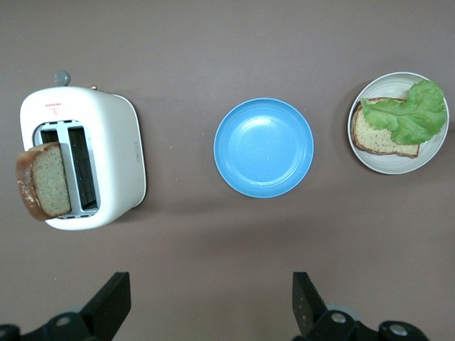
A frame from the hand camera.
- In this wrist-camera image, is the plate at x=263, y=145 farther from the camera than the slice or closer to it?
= farther
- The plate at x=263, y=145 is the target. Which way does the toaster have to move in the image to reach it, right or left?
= right
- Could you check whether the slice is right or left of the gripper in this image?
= left
